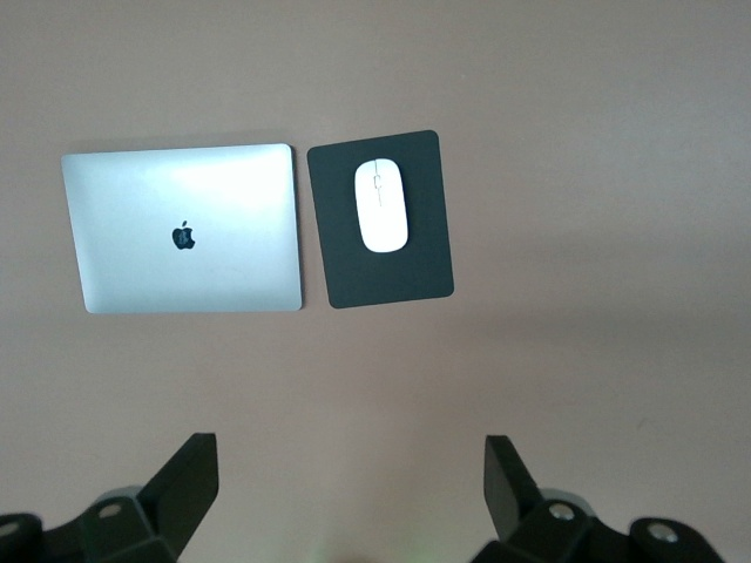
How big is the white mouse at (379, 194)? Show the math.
True span ≈ 11.1 cm
Endpoints: (375, 160), (386, 251)
Span in pixels = √((386 − 375)² + (251 − 160)²) = 92 px
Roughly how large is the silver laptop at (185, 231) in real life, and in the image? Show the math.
True span ≈ 30.3 cm
Endpoints: (74, 237), (295, 226)
Span in pixels = √((295 − 74)² + (237 − 226)²) = 221 px
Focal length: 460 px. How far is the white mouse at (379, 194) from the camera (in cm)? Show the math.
Distance = focal length × true span / span in pixels = 460 × 11.1 / 92 = 55.5 cm
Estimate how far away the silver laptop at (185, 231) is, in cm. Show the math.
Distance = focal length × true span / span in pixels = 460 × 30.3 / 221 = 63.1 cm
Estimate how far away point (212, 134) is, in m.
0.568
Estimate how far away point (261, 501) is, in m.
0.666
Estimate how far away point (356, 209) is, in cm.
57.4
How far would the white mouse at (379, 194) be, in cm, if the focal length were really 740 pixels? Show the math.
Distance = focal length × true span / span in pixels = 740 × 11.1 / 92 = 89.3 cm
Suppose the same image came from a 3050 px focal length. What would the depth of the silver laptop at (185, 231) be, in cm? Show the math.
Distance = focal length × true span / span in pixels = 3050 × 30.3 / 221 = 418.2 cm
